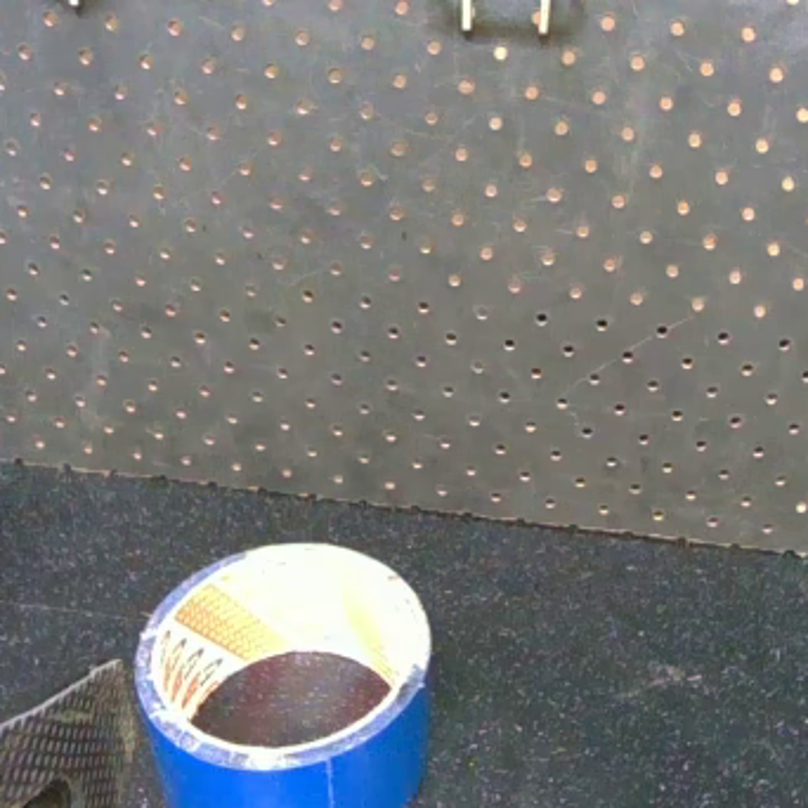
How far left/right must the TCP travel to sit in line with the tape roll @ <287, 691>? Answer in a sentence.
I'd say 0.077 meters left.

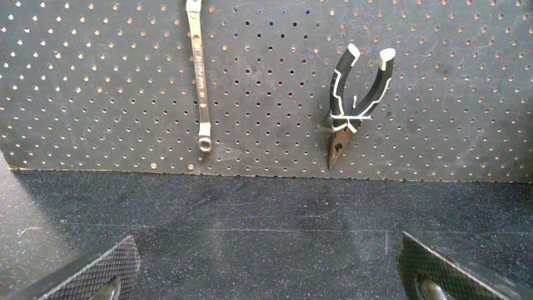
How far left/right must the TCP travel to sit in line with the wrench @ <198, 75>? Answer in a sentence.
I'd say 0.085 meters left.

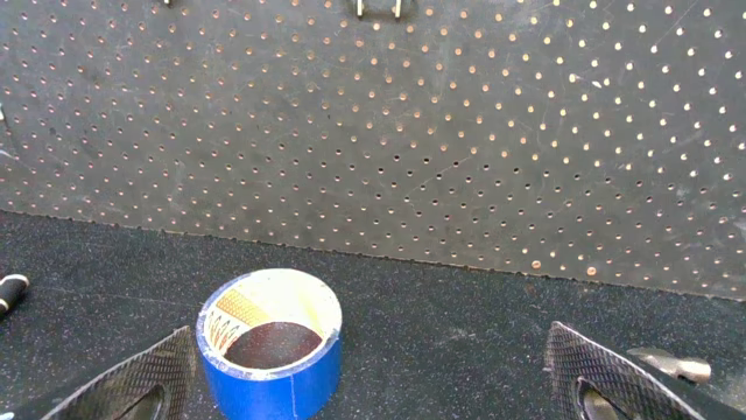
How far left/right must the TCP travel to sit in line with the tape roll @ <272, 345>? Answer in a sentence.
I'd say 0.075 meters left.

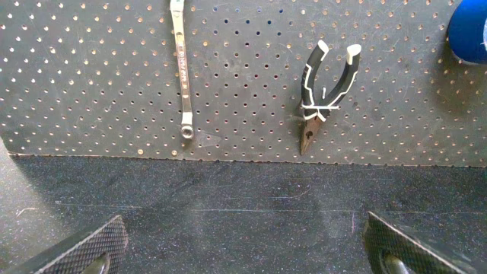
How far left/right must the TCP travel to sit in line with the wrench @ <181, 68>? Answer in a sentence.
I'd say 0.086 meters left.

